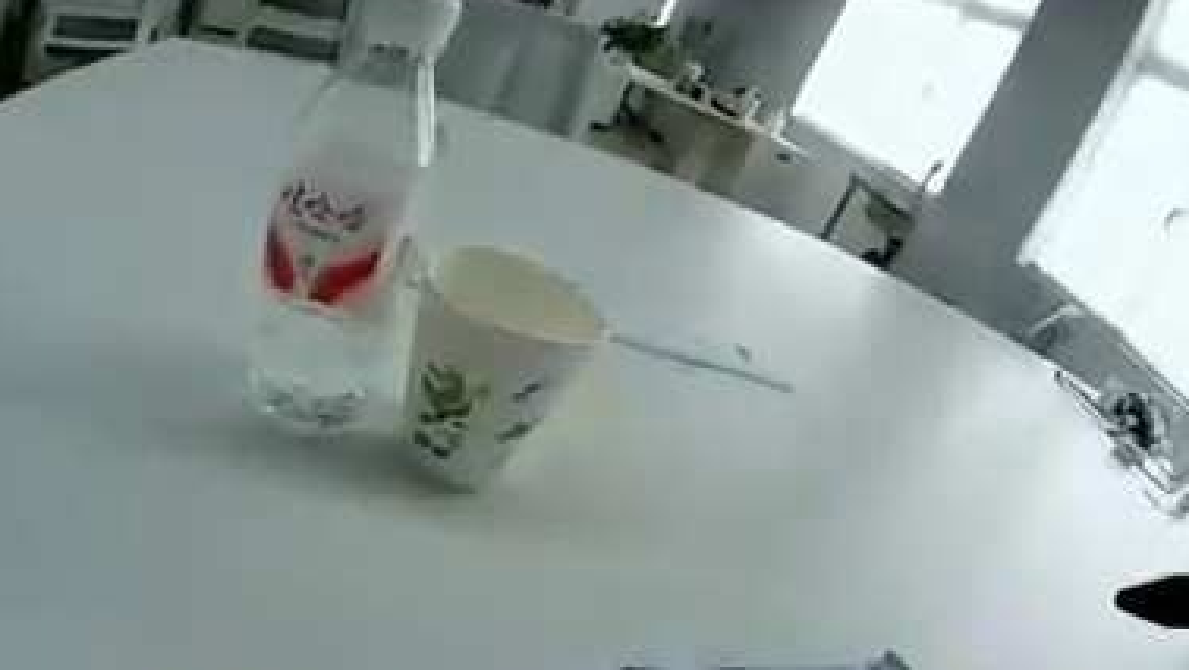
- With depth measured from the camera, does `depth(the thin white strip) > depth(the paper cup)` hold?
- yes
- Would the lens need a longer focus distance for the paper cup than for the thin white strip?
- no
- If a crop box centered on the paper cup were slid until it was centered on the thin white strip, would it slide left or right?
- right
